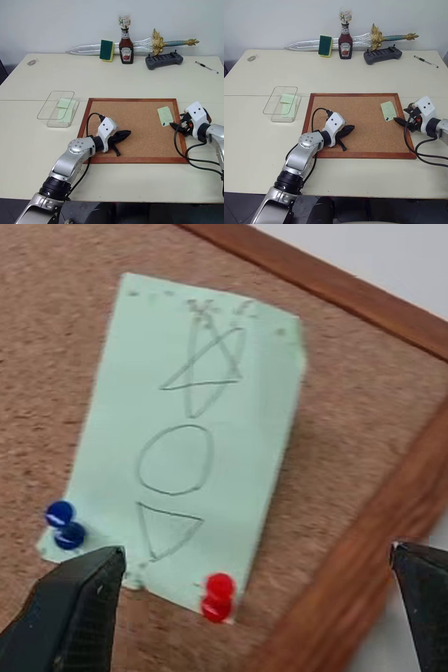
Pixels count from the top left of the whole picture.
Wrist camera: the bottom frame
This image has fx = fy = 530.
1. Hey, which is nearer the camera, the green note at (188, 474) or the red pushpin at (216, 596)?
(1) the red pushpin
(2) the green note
(1)
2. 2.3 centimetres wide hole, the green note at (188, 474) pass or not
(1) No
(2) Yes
(1)
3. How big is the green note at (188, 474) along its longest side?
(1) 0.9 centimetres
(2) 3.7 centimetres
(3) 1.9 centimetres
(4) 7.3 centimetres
(4)
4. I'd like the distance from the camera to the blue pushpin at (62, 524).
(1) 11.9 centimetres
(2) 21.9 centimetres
(1)
